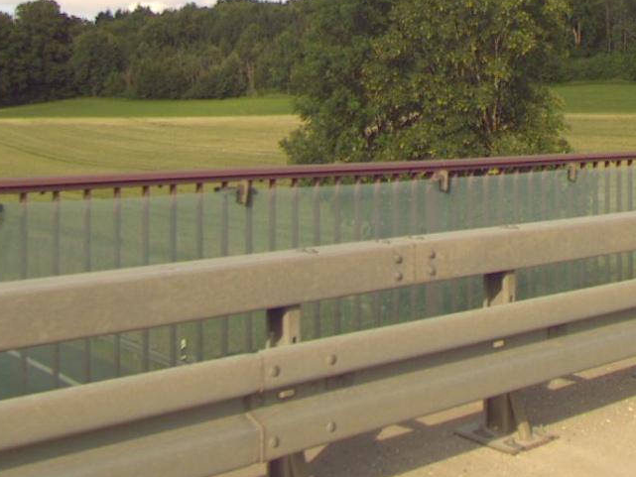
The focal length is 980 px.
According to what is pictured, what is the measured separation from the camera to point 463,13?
3182 cm

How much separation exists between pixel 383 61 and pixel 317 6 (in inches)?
157

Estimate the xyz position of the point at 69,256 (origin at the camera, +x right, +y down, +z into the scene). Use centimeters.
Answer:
(-1228, 80, 4950)

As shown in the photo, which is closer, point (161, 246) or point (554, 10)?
point (554, 10)

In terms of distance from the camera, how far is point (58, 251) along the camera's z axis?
50280 millimetres

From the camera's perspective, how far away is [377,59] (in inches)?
1319

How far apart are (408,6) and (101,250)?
24.4 meters

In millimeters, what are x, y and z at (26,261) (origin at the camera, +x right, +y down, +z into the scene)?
(-13960, 988, 47785)

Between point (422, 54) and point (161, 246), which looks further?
point (161, 246)

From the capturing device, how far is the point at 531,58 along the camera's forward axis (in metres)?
37.6

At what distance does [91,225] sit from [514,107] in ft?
118

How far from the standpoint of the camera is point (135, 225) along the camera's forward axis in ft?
207

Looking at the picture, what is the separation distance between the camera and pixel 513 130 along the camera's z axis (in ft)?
120

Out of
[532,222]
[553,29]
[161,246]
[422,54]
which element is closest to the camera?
[532,222]

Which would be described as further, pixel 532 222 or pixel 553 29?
pixel 553 29

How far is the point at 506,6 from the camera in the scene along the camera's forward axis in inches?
1214

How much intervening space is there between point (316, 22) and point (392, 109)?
171 inches

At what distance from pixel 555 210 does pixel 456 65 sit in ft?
88.0

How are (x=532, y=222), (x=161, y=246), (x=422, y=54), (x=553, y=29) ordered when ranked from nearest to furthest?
(x=532, y=222)
(x=553, y=29)
(x=422, y=54)
(x=161, y=246)

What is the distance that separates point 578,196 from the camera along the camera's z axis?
19.3ft

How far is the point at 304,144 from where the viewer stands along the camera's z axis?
121 feet

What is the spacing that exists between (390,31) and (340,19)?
3.30m

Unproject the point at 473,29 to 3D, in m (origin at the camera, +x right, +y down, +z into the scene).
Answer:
(5.49, -7.04, 33.93)
